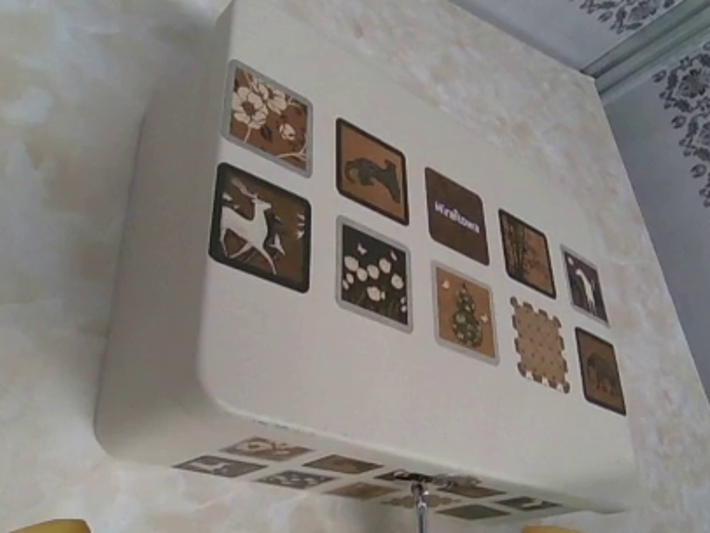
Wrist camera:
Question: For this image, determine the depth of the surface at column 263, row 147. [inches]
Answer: ~9.8 in

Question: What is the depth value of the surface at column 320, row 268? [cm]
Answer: ~24.5 cm

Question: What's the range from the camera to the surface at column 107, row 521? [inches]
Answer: ~9.5 in

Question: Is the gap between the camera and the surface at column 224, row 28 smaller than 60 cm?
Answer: yes

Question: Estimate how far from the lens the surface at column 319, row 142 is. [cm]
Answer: ~27.2 cm

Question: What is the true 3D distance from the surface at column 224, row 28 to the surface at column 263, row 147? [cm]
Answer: ~5.6 cm

